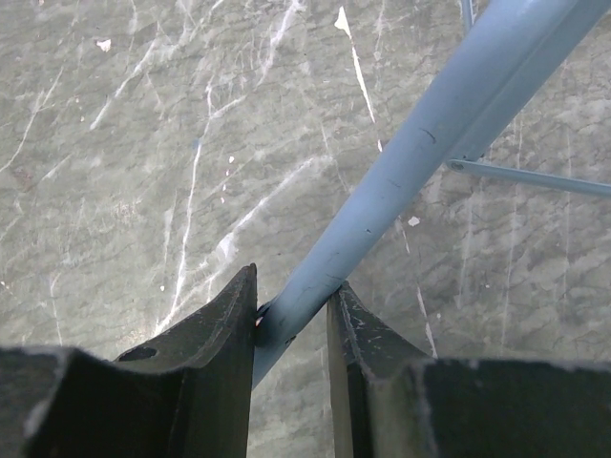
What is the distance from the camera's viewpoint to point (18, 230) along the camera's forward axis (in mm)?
270

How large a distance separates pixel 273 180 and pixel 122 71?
0.464 ft

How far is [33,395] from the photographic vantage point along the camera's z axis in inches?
1.28

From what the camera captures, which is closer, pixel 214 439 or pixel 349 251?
pixel 214 439

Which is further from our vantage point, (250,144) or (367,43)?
(367,43)

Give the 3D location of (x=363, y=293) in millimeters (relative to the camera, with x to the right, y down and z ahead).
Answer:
(36, 40, 254)

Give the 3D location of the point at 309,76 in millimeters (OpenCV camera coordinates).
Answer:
(3, -109, 297)

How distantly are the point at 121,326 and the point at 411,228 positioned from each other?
191 millimetres

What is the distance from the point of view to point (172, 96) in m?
0.29

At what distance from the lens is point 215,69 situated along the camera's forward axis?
30.0cm

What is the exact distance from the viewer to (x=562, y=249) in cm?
25.8

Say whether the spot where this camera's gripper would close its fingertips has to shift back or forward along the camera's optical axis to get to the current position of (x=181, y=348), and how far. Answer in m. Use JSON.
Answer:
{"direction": "back", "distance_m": 0.070}

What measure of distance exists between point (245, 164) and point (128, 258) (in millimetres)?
96

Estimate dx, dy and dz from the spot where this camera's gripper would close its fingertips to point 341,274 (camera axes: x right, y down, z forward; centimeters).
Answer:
(1.2, -0.6, -3.7)

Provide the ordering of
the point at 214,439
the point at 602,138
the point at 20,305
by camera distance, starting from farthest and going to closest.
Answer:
the point at 602,138, the point at 20,305, the point at 214,439

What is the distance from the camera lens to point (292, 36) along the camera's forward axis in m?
0.31

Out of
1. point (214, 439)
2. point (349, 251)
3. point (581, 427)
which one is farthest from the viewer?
point (349, 251)

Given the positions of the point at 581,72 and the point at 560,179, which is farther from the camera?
the point at 581,72

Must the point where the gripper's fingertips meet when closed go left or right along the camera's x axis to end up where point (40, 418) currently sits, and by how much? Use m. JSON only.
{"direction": "left", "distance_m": 0.018}

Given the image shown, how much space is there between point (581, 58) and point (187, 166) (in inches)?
11.61

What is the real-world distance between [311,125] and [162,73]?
116 millimetres

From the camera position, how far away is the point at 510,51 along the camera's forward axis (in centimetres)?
7.5

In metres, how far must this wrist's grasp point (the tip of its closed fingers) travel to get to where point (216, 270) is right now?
0.12

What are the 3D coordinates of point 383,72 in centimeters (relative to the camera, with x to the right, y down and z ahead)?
(5.6, -11.3, 29.6)

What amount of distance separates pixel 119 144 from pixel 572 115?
31.6 cm

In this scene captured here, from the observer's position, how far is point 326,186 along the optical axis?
0.897 ft

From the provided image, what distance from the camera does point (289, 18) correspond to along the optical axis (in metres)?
0.31
